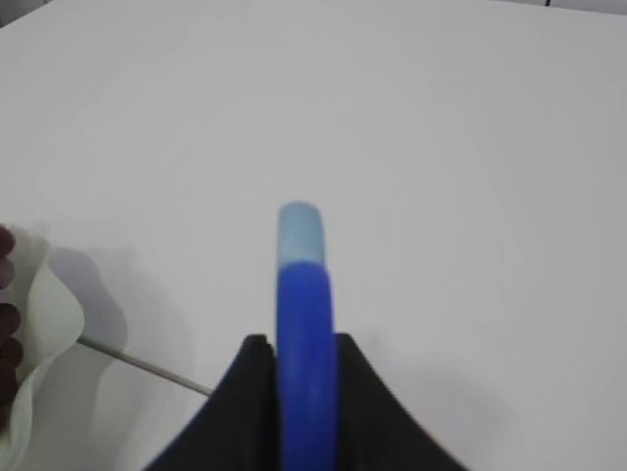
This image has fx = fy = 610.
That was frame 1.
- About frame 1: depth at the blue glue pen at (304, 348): 0.089 metres
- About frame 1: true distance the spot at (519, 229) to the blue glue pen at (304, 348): 0.351 metres
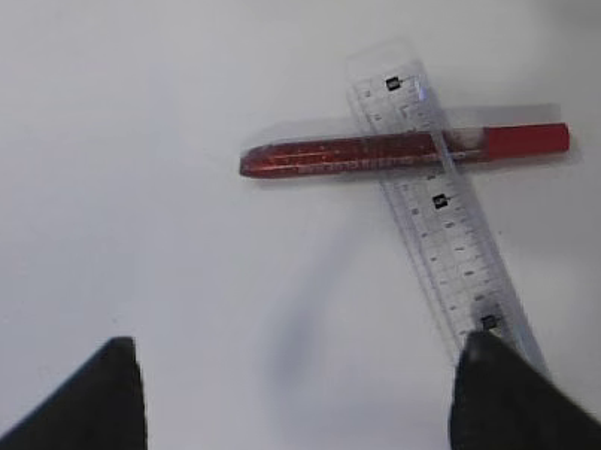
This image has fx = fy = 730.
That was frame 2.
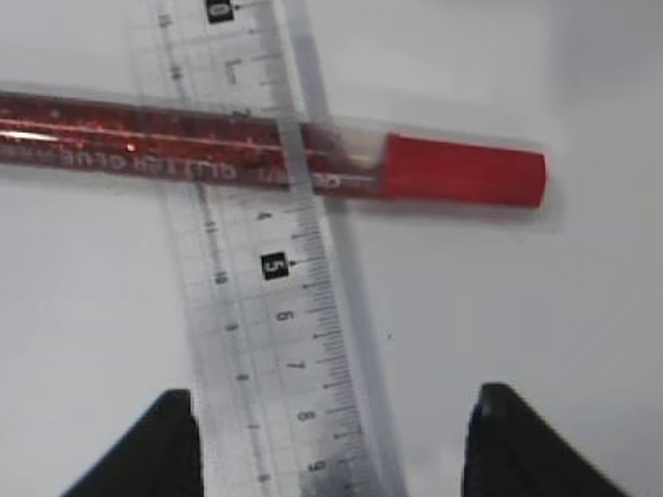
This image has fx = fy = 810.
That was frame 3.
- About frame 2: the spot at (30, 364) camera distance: 0.302 metres
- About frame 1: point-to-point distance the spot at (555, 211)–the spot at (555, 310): 0.091 metres
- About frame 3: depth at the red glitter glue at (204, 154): 0.159 metres
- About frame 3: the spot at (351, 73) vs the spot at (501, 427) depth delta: 0.069 metres
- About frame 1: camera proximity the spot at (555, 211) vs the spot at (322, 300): the spot at (322, 300)
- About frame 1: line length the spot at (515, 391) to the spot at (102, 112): 0.426 metres
